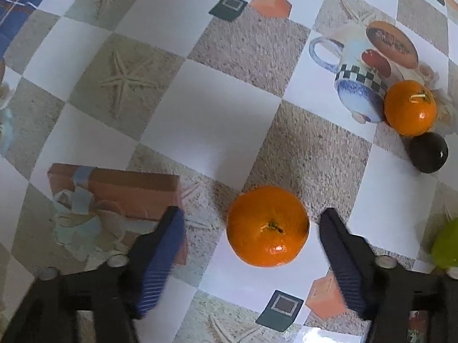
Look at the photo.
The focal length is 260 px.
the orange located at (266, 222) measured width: 0.038 metres
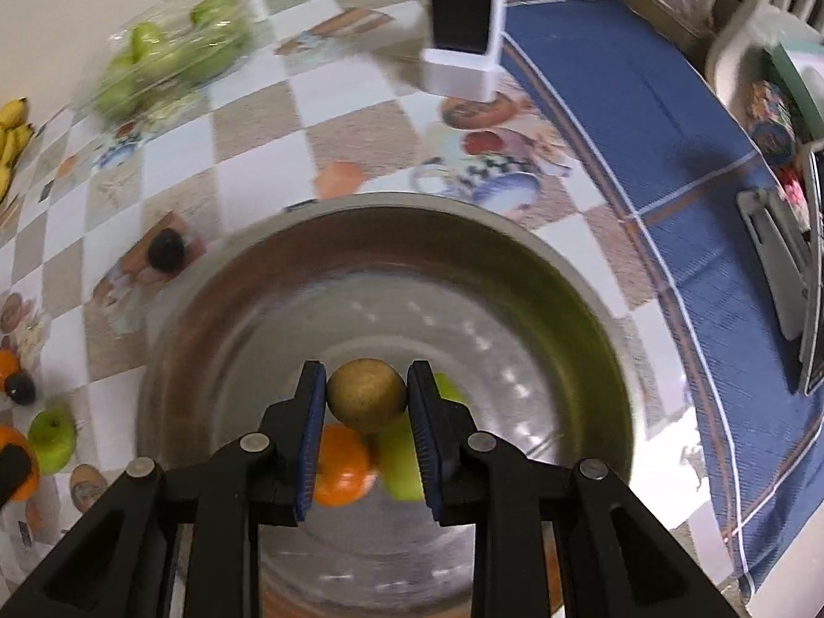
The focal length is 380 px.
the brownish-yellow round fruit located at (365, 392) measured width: 0.024 metres
